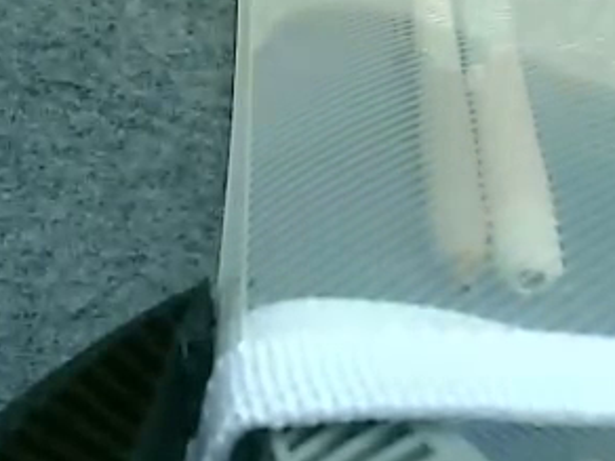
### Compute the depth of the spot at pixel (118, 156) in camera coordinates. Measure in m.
Somewhere near 0.280 m.

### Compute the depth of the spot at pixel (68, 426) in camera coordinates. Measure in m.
Somewhere near 0.105 m.

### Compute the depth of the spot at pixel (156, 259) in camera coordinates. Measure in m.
Somewhere near 0.282 m.

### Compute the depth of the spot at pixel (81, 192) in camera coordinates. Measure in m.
Somewhere near 0.279 m.

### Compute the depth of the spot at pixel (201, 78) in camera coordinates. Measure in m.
Somewhere near 0.280 m.

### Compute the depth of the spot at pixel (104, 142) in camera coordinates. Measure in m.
Somewhere near 0.279 m.

